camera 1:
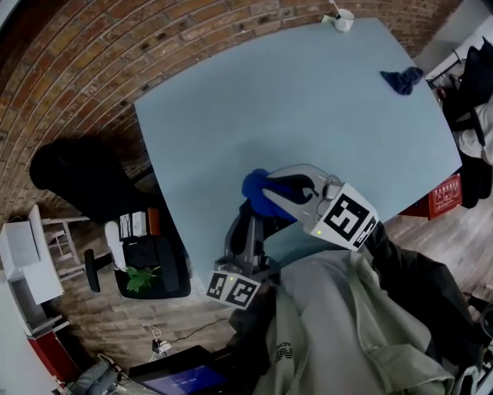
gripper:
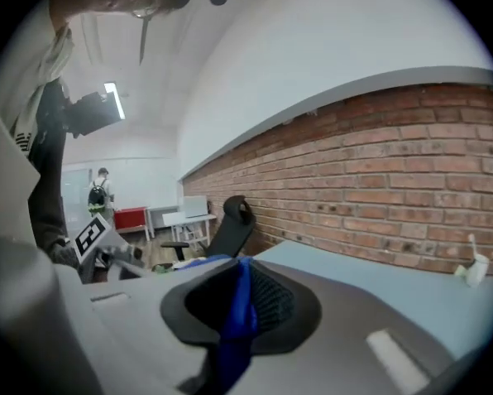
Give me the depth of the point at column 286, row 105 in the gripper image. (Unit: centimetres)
around 48.0 cm
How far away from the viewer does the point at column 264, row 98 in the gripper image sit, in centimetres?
around 57.0 cm
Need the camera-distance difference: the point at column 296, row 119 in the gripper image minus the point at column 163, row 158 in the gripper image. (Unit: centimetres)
around -250.9 cm
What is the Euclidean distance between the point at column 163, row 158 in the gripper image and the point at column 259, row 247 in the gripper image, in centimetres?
around 359.2 cm
